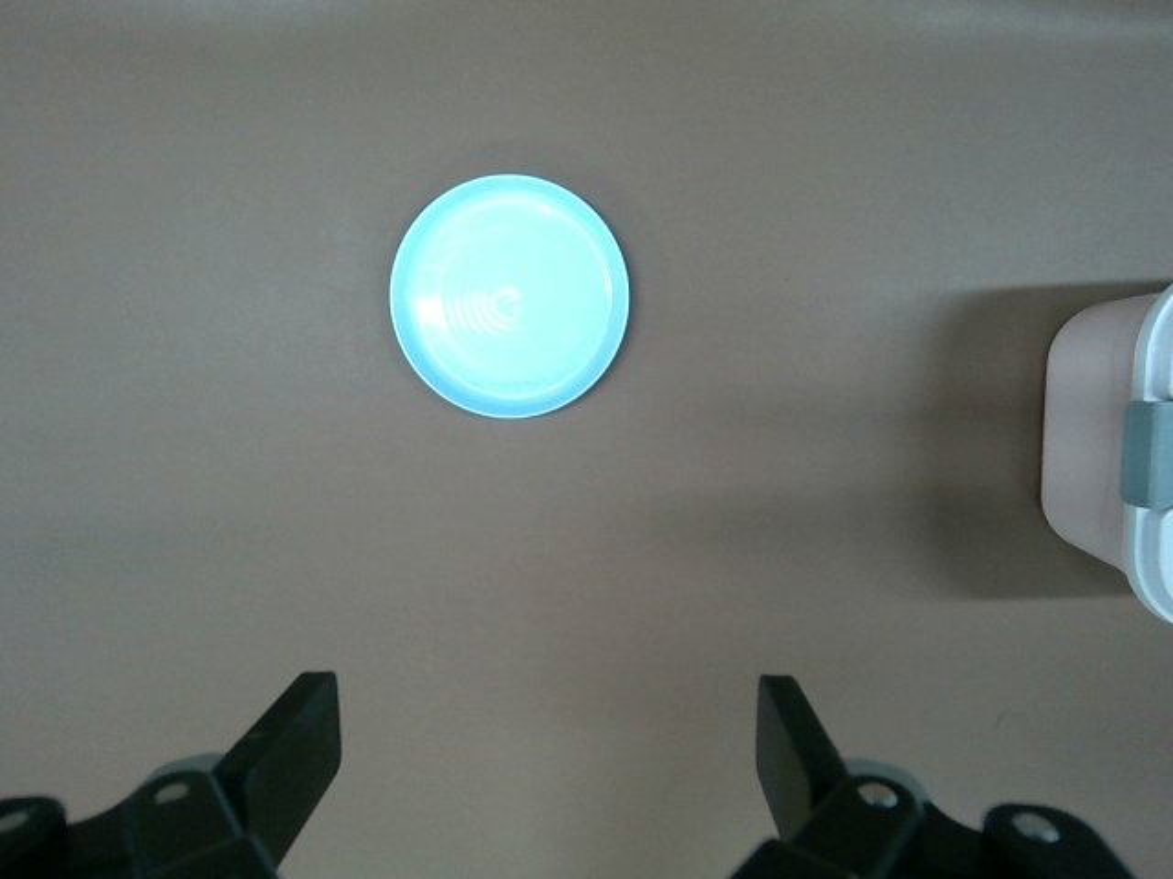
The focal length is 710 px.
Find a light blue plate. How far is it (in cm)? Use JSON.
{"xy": [510, 293], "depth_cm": 56.1}
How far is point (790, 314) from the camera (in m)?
0.566
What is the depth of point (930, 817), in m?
0.109
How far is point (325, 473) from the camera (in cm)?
58.6
